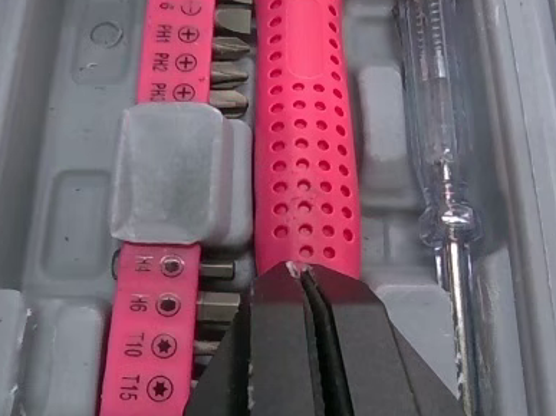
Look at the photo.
1. Give me the direct distance from the pink bit holder at (171, 35) to the pink perforated handle at (299, 132). Report lengths in cm. Format: JSON
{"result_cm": 4.0}
2. Need depth of the pink bit holder at (171, 35) from the camera. Report lengths in cm. Format: JSON
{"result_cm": 13.0}
3. Check: the pink perforated handle at (299, 132) nearer than 15 centimetres to camera? Format: JSON
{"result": true}
4. Please give distance of the point at (230, 121) from the point at (227, 115). Report lengths in cm. Format: JSON
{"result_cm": 0.5}
5. So how far away from us is the point at (227, 115) in this picture? Report lengths in cm. Format: JSON
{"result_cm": 12.7}
6. Please report the distance between the lens and the point at (344, 303). Report lengths in cm. Format: JSON
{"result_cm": 8.2}
7. How much distance separates the camera from the point at (408, 390)? Report lengths in cm. Format: JSON
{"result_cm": 6.4}
8. Could you check which is nearer to the camera, the point at (341, 320) or the point at (230, 121)? Format: JSON
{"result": "point at (341, 320)"}
